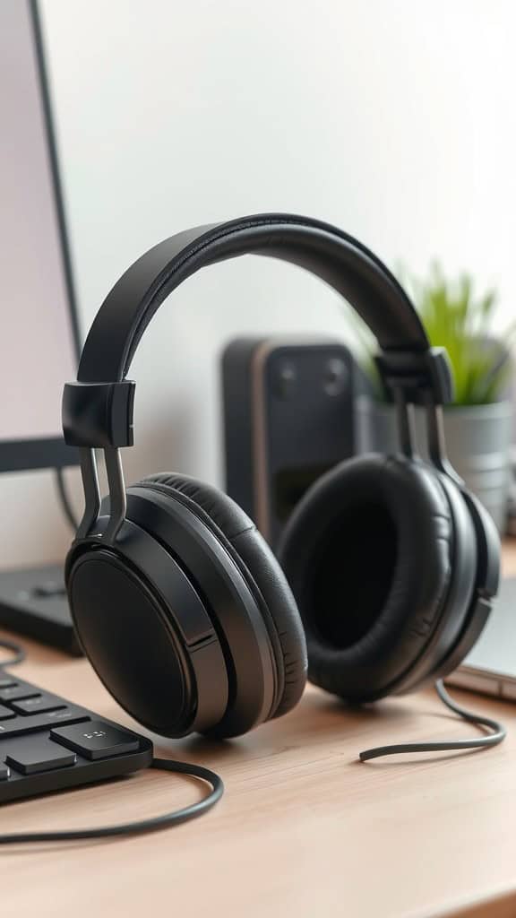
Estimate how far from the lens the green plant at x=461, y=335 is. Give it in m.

1.010 m.

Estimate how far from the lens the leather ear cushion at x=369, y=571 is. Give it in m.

0.702 m.

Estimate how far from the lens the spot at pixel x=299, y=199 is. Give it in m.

1.068 m.

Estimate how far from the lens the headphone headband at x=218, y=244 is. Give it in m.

0.613 m.

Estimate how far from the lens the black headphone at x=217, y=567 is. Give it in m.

0.600 m.

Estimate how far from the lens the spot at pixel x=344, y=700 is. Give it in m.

0.692 m.

